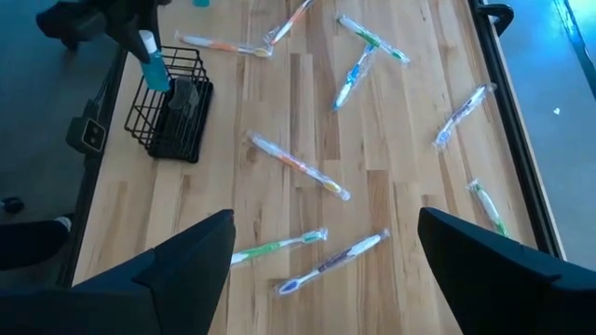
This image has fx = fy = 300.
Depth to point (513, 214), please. 51 cm.
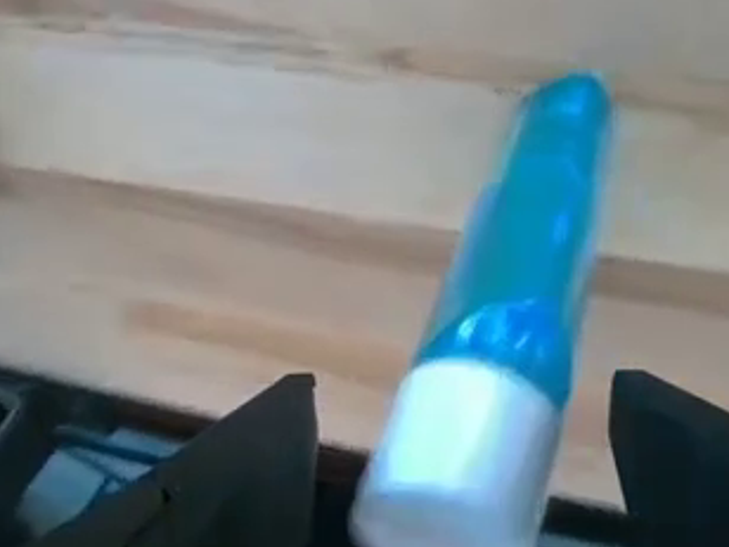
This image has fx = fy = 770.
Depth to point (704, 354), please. 18 cm.
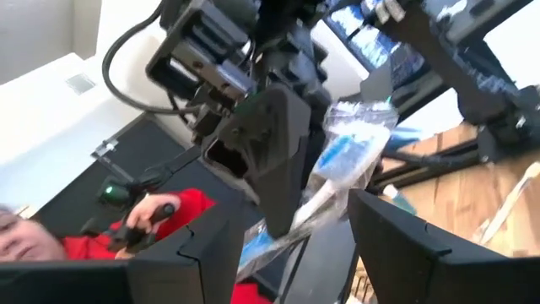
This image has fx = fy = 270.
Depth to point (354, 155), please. 12 cm.
